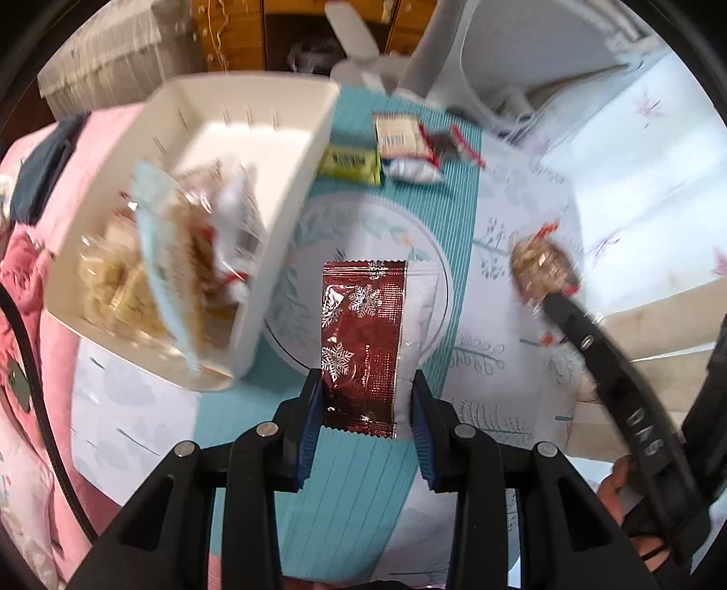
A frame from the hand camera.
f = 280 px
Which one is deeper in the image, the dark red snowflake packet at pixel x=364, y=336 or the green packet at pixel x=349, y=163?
the green packet
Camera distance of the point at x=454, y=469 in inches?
2.6 inches
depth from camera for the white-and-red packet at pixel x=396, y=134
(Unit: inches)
11.4 inches
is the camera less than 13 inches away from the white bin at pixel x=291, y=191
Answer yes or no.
yes
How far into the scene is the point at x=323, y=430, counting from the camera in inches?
9.2 inches
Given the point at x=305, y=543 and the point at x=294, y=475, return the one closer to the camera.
the point at x=294, y=475
